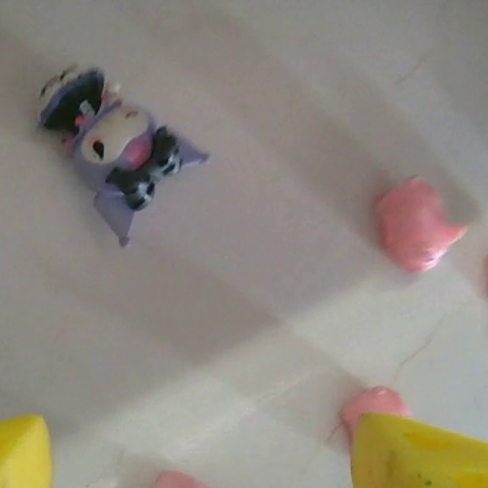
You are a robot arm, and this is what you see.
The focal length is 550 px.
Suppose the pink pigs gets flicked horizontally so it crosses the whole picture before leaving. Does it go right or left?
Answer: Left
If the dark figurine gets towed away from the middle of the image, which side goes last, left or right?
Answer: Right
Would a rightward swipe starting at the dark figurine, as seen by the camera, head toward the pink pigs?
Answer: Yes
